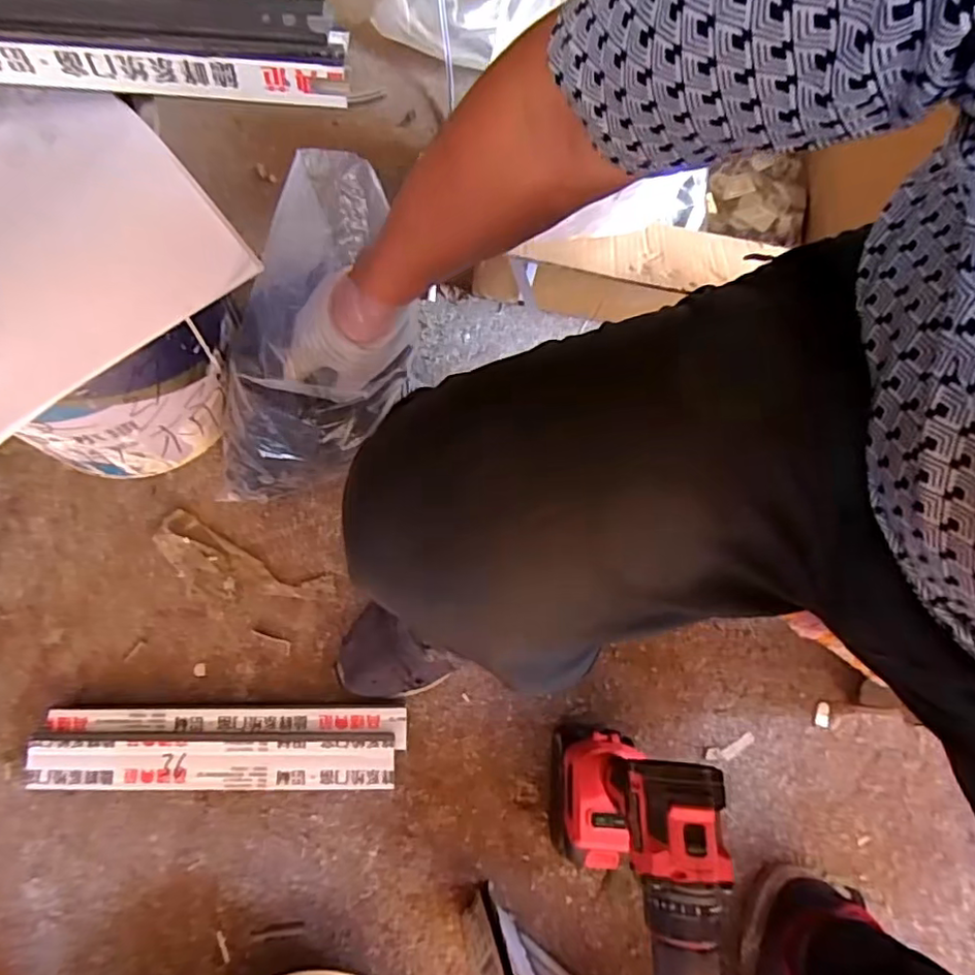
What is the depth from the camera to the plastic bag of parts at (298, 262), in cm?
62.8
